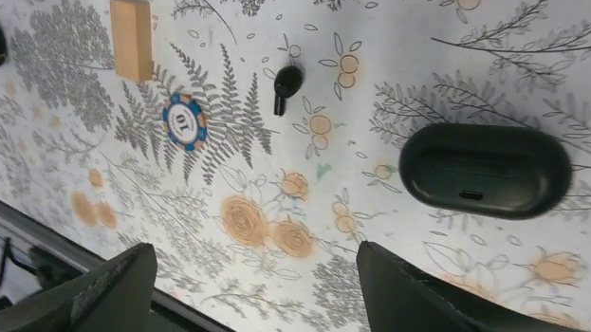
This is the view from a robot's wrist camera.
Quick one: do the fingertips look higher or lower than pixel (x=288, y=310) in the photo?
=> higher
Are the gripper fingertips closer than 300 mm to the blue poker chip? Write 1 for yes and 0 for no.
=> 1
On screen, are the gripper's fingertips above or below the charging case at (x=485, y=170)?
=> below
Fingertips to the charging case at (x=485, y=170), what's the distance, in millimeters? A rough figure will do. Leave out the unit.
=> 100
